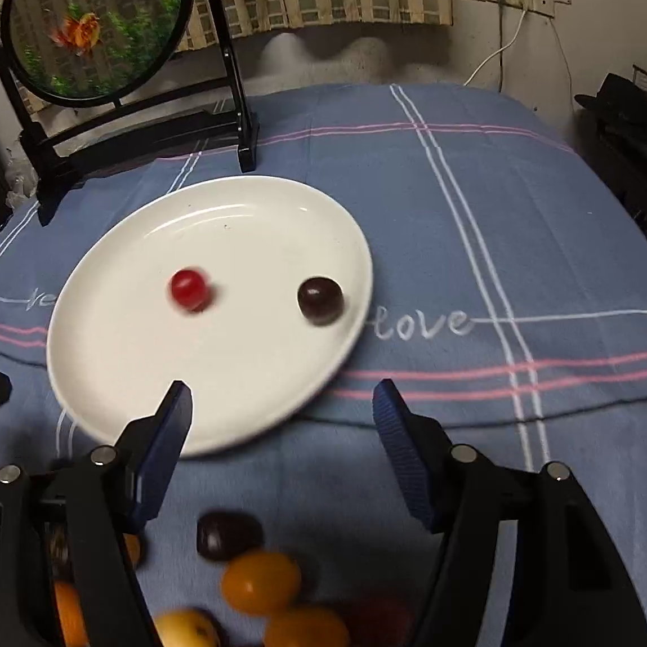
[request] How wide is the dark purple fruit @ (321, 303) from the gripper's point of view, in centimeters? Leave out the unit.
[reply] 2.7
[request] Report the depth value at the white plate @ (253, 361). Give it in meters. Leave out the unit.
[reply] 0.221
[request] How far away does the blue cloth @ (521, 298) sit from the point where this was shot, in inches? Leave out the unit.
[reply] 8.0
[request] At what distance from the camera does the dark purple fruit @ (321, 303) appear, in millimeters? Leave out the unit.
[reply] 211
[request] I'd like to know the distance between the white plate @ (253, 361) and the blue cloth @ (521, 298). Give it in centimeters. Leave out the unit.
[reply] 19.4
